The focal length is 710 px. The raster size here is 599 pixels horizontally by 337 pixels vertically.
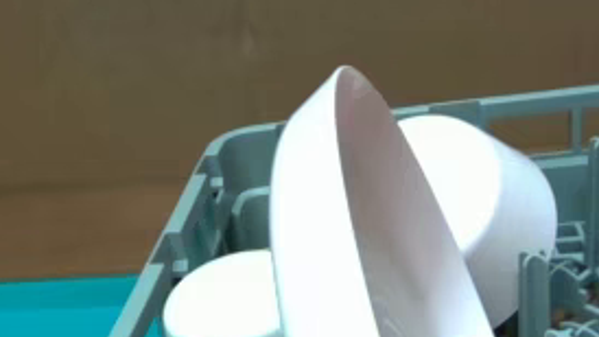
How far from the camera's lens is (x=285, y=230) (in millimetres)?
134

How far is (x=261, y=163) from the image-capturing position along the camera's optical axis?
0.461m

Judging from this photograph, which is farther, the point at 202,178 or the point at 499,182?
the point at 202,178

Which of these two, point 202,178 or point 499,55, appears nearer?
point 202,178

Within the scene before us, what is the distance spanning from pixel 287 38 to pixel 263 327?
15.87 inches

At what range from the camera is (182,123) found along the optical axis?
2.151 feet

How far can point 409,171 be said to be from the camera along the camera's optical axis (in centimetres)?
24.2

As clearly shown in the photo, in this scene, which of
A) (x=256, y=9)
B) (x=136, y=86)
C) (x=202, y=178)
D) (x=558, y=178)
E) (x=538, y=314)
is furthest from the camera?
(x=136, y=86)

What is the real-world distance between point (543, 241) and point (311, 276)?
0.235 m

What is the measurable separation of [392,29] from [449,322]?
38.2 cm

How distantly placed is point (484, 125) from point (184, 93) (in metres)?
0.300

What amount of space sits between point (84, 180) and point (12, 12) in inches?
6.85

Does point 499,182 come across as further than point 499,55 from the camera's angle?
No

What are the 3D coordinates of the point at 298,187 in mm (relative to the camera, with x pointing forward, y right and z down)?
(143, -1, 4)

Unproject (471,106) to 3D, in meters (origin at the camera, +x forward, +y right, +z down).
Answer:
(0.436, 0.102, -0.037)

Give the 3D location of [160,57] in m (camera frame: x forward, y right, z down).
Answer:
(0.630, -0.125, -0.098)

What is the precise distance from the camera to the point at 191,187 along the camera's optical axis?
387 millimetres

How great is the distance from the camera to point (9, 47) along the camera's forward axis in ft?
2.113

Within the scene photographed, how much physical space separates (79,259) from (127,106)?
16.6 centimetres

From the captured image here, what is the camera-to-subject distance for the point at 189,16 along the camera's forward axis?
1.999 feet

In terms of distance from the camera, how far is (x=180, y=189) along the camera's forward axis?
648mm

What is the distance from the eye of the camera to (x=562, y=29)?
0.576 meters

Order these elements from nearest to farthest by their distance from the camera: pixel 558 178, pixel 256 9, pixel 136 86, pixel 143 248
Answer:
pixel 558 178, pixel 143 248, pixel 256 9, pixel 136 86
